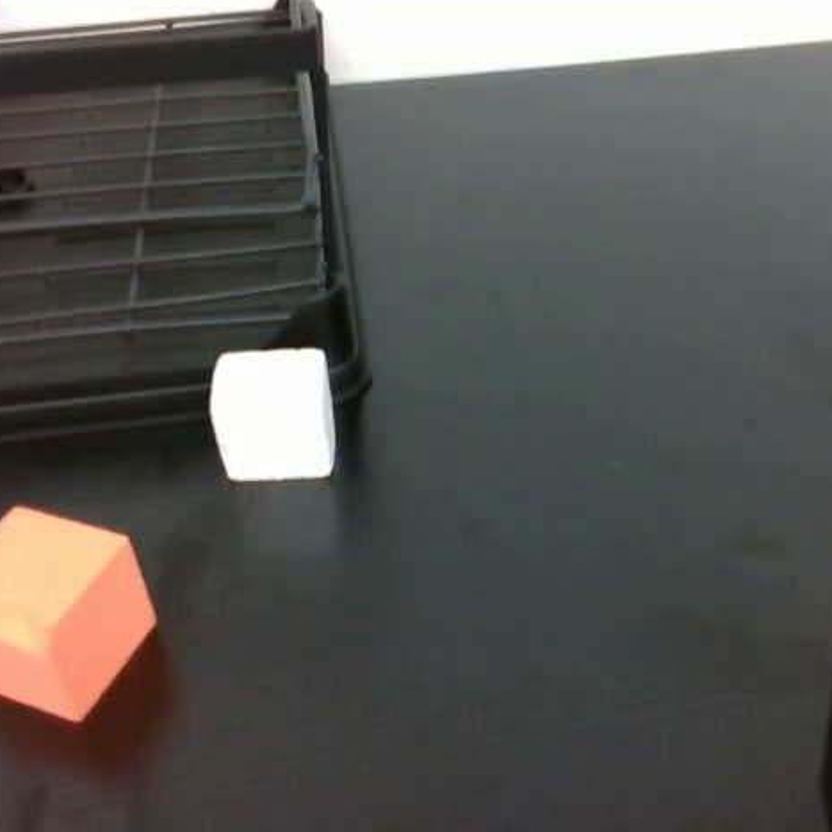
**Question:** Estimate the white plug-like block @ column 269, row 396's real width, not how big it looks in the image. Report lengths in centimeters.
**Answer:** Around 4.1 centimeters.

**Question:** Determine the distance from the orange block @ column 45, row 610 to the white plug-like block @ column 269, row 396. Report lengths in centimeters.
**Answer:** Around 10.6 centimeters.

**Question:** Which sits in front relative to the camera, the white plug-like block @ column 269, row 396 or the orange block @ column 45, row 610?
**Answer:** The orange block.

